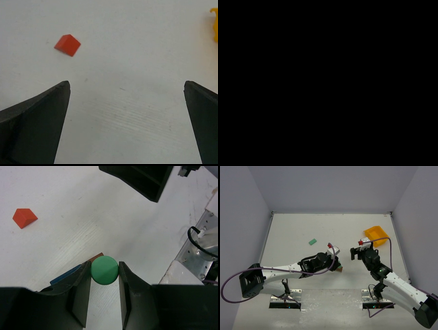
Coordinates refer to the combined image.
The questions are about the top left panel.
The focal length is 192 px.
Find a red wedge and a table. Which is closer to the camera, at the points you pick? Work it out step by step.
Red wedge: at (66, 45), depth ≈ 31.8 cm
Table: at (131, 11), depth ≈ 37.7 cm
Depths: 31.8 < 37.7
Closer: red wedge
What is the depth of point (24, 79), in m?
0.305
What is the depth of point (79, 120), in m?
0.287
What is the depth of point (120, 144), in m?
0.277
